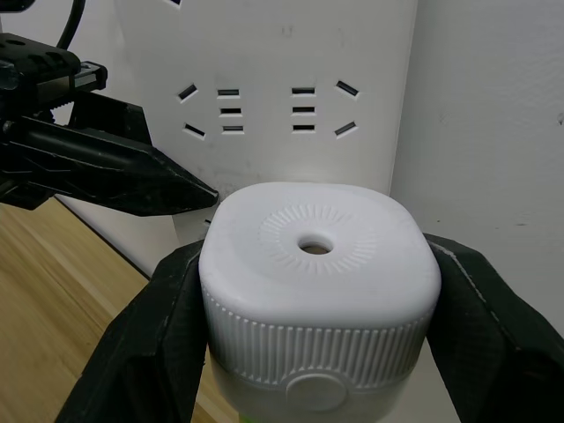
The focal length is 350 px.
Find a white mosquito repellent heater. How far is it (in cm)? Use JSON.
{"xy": [316, 263], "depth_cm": 7.6}
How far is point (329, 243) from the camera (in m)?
0.09
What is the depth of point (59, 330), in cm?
36.1
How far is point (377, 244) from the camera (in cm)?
8.3
